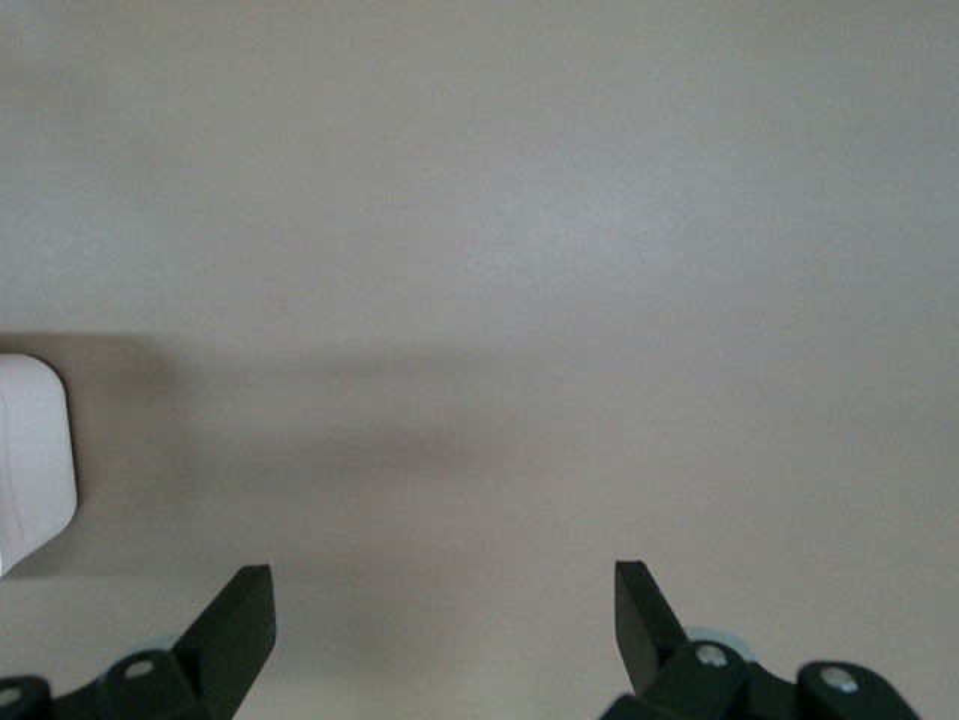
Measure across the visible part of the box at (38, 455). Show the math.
True size ≈ 18.0 cm
Opposite edges: (38, 360), (38, 548)
Apparent size = 548 - 360 = 188 px
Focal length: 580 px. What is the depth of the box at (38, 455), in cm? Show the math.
Depth = focal length · true size / apparent size = 580 · 18.0 / 188 = 55.5 cm
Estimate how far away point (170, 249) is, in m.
0.58
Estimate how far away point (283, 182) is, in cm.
56.7
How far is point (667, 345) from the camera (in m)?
0.58
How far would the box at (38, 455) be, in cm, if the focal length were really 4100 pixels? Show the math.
Depth = focal length · true size / apparent size = 4100 · 18.0 / 188 = 392.6 cm
